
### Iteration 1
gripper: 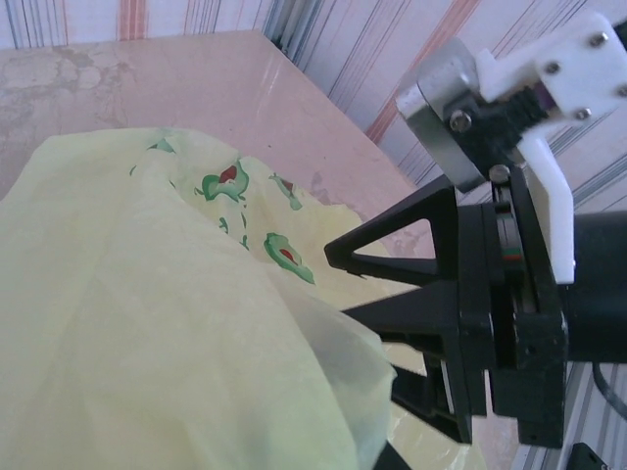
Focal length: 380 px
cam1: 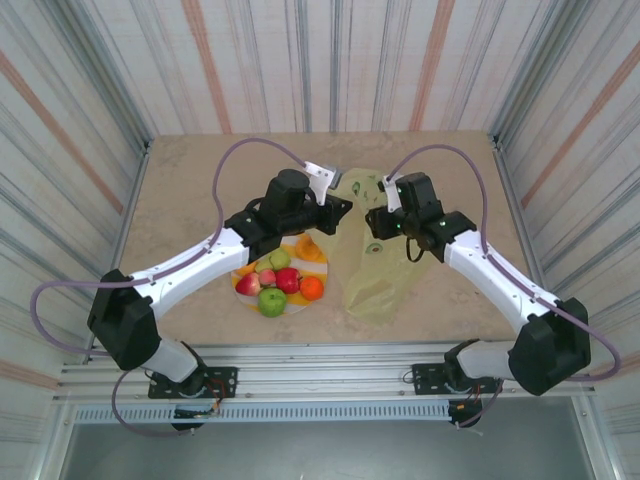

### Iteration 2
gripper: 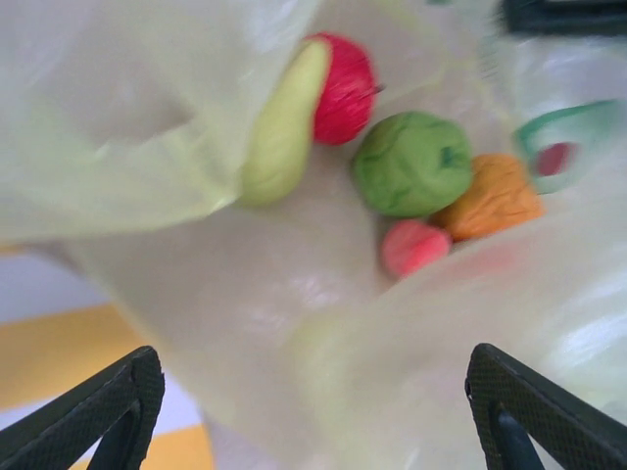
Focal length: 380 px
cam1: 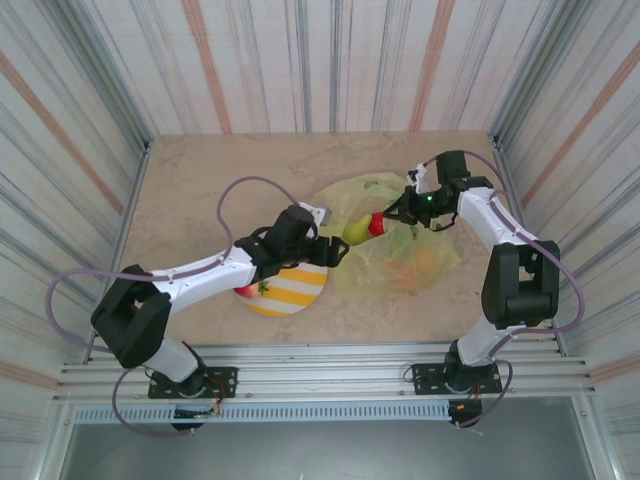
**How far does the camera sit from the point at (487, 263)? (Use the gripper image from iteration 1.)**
5.0 in

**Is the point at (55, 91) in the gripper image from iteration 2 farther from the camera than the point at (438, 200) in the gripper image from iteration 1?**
yep

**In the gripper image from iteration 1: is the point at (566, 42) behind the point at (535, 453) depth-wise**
nope

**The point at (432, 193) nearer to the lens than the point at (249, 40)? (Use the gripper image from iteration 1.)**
yep

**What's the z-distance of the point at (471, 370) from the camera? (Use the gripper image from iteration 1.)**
4.8 in

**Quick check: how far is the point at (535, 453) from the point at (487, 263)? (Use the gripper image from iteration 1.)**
16.2 in

